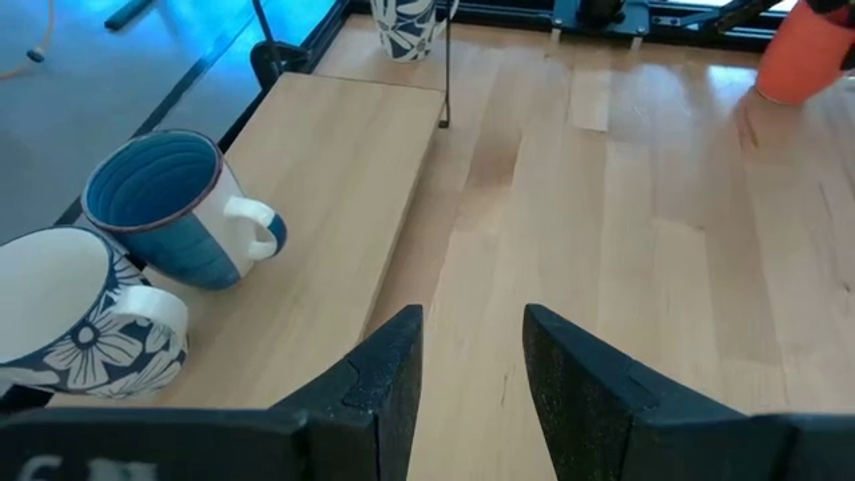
Question: What displacement of the white flowered mug near column 94, row 326, in camera-frame left/right, up/down and forward/back, would make it coincide with the orange mug near column 811, row 42? In cm, please. No need to be exact. Positive means right and down and forward.
Answer: +57, -25, +22

Question: The white flowered mug near column 94, row 326 is staying where it is; to get the wooden board near column 327, row 151 there, must it go farther from the camera or closer to it?
Answer: closer

Question: Keeping the wooden board near column 327, row 151 where it is, which way must the orange mug near column 811, row 42 be moved to reach it, right or left?
Answer: left

Question: What vertical direction in the picture is the white flowered mug near column 94, row 326 from the blue mug near column 162, row 198, up or down?
Answer: down

